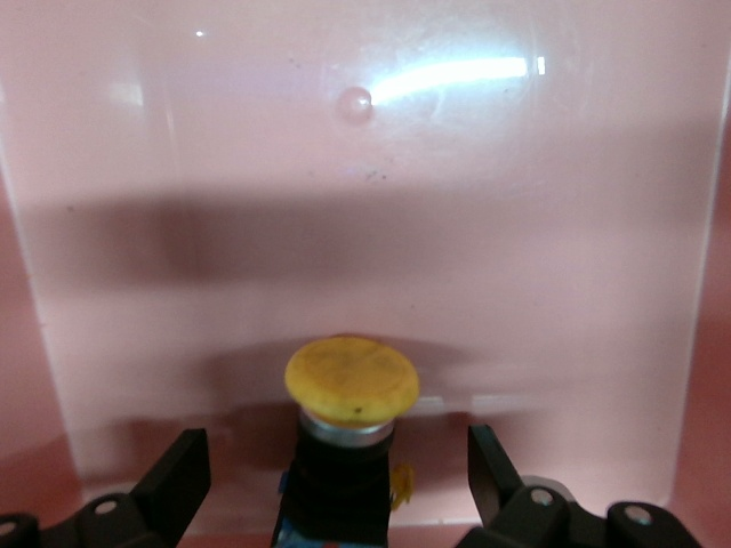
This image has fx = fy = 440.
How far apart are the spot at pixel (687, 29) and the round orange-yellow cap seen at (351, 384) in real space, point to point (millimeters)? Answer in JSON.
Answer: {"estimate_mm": 136}
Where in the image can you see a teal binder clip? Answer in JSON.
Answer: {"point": null}
